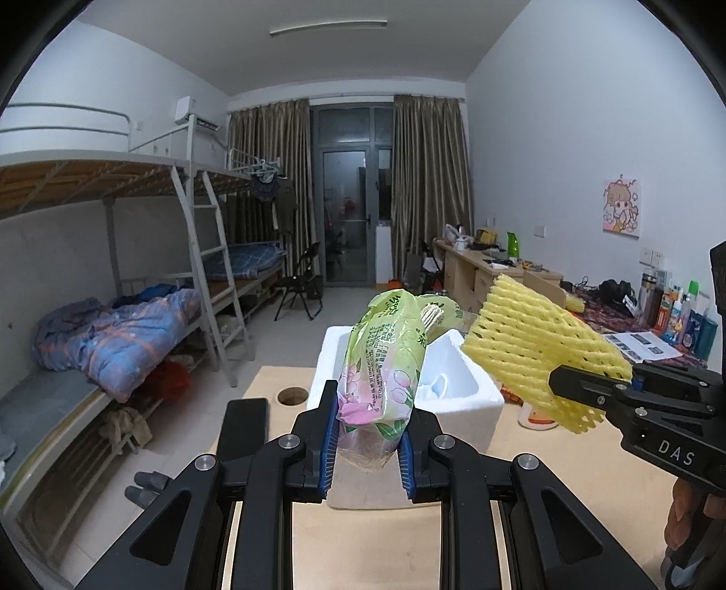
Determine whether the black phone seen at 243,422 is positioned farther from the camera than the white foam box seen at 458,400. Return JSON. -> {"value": true}
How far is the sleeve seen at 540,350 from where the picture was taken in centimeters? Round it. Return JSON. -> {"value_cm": 14}
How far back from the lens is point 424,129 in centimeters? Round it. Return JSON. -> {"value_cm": 302}
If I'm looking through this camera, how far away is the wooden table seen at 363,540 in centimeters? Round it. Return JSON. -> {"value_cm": 23}
